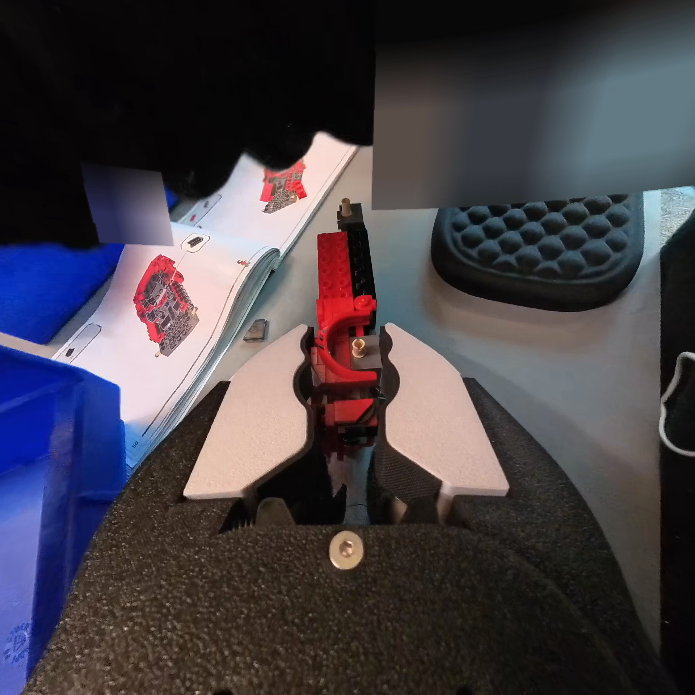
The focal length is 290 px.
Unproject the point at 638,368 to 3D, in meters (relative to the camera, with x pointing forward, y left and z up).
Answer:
(0.160, -0.159, -0.012)

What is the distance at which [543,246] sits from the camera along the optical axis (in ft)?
0.598

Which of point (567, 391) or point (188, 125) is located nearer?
point (188, 125)

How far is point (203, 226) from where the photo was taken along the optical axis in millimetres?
274

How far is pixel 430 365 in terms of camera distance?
99mm

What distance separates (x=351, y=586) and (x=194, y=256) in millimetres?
241

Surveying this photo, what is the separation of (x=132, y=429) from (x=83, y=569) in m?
0.167

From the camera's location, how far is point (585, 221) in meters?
0.186

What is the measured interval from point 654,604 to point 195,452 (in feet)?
0.610

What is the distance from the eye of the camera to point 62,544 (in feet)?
0.371

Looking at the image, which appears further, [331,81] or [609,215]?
[609,215]

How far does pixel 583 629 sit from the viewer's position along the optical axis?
0.135 feet

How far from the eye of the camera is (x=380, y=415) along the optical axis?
0.264 ft

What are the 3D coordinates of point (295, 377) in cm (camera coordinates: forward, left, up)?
(9.5, 1.7, -1.0)

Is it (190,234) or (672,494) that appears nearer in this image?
(672,494)

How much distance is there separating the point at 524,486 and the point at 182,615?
66mm

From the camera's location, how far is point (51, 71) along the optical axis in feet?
0.175
